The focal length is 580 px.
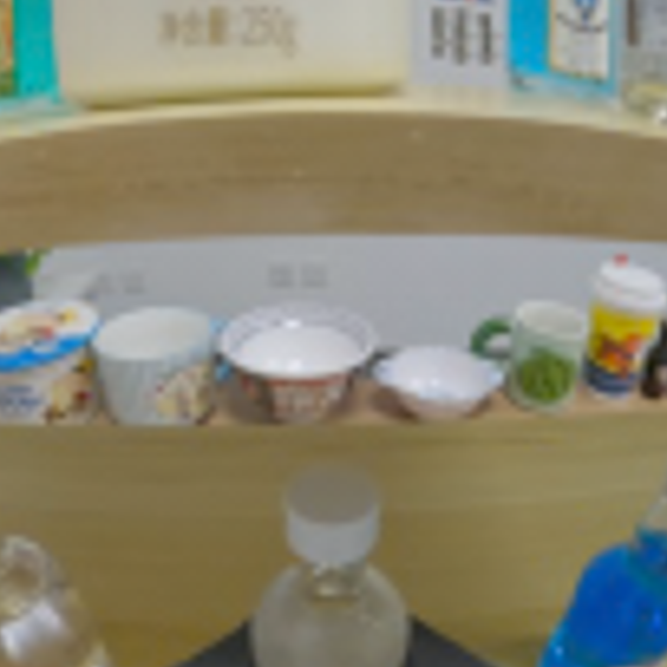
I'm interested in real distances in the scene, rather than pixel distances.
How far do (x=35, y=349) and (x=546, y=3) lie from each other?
19.40 inches

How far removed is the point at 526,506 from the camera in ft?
0.78

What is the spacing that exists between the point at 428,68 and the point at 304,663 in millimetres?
1868

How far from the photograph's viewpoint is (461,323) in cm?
208.0

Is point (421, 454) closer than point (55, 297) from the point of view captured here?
Yes

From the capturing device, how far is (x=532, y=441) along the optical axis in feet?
0.92

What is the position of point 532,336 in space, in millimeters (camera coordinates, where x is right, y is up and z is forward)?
(201, -3, 554)

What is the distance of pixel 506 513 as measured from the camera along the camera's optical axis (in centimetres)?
23.4

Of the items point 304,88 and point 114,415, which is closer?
point 304,88

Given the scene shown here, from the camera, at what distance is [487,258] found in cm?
197.6

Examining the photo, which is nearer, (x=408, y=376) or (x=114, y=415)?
(x=114, y=415)

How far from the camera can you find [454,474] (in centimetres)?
26.0

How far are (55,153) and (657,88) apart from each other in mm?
87

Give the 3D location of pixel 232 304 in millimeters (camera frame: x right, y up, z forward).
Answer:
(-358, 105, 2004)

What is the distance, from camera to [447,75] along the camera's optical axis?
5.596 feet

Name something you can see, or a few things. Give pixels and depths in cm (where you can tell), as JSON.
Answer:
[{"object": "blue bottle", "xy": [637, 598], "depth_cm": 12.1}, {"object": "pale wooden shelf", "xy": [336, 173], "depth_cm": 4.7}, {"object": "clear bottle", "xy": [330, 637]}]

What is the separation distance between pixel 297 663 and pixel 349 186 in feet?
0.35

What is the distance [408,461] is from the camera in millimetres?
269
